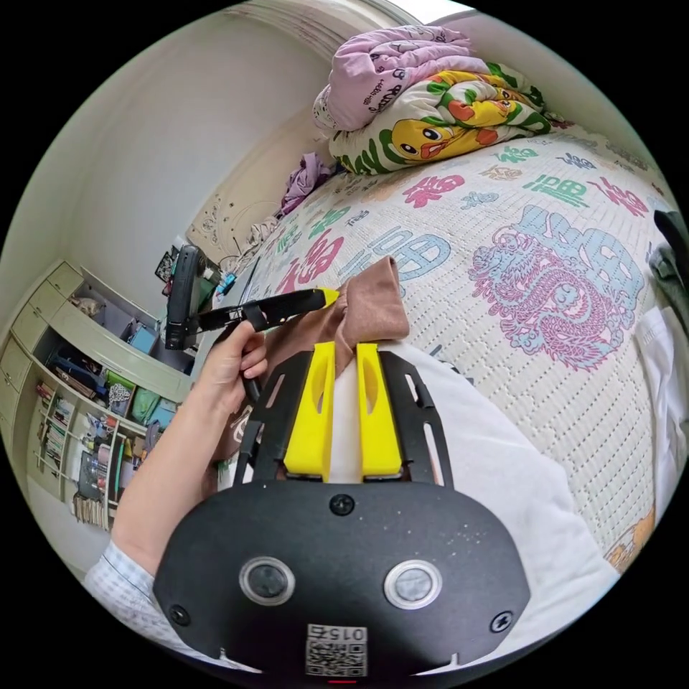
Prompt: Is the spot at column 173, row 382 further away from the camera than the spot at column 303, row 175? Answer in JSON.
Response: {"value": true}

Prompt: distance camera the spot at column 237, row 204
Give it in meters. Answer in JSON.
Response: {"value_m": 1.81}

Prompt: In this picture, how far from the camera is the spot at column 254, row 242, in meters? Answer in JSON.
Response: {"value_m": 1.72}

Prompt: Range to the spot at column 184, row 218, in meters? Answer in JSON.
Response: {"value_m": 1.73}

